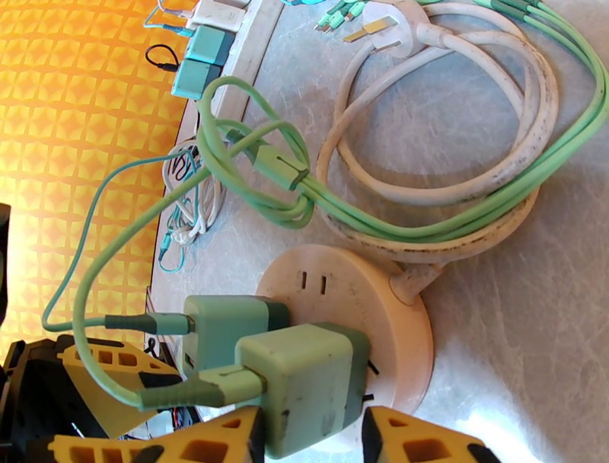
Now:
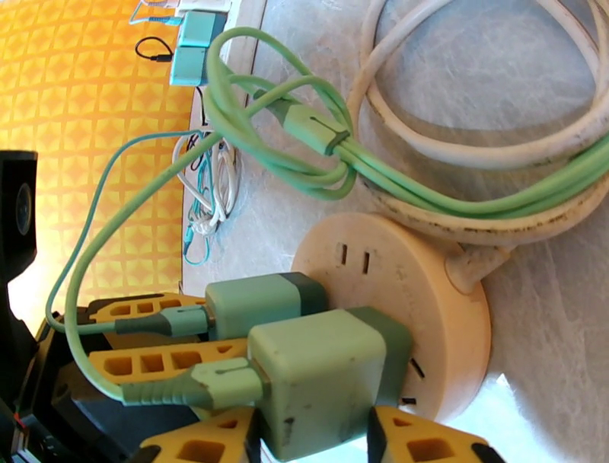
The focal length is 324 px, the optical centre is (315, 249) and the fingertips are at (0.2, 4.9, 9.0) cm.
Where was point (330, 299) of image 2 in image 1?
[292, 319]
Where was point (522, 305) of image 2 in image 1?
[459, 312]
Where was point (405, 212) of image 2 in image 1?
[358, 238]
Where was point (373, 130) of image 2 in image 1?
[340, 175]
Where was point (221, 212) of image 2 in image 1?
[202, 225]
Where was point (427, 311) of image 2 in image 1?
[377, 318]
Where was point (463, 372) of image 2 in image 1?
[412, 369]
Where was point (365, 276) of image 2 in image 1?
[323, 296]
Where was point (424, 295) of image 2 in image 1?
[373, 302]
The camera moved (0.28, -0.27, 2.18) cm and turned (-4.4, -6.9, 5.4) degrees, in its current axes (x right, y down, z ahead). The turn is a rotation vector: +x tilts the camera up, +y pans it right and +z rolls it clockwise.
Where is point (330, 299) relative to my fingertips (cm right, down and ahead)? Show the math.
Match in image 1: (292, 319)
Lens distortion: small
Without the rotation = (292, 319) rotated by (4.4, 6.9, -5.4) degrees = (337, 293)
Shift in x = 337 - 330 = 7 px, too small to triangulate
Depth by eye ≈ 13.2 cm
Right of the camera = (x - centre x) * depth / focal length = (330 - 315) * 13.2 / 324 = 0.6 cm
Down from the camera = (y - centre y) * depth / focal length = (299 - 249) * 13.2 / 324 = 2.0 cm
Offset = (right, down, depth) - fingertips = (0.6, 2.0, 13.2) - (0.2, 4.9, 9.0) = (0.4, -2.9, 4.2) cm
Would the fingertips close on that exact spot? no
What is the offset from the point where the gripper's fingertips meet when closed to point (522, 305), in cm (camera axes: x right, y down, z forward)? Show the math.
Match in image 1: (459, 312)
Lens distortion: too large to triangulate
Depth by eye ≈ 8.8 cm
Right of the camera ≈ 6.9 cm
Down from the camera ≈ 1.9 cm
Offset = (right, down, depth) - fingertips = (6.9, 1.9, 8.8) - (0.2, 4.9, 9.0) = (6.7, -3.0, -0.2) cm
Would the fingertips close on that exact spot? no
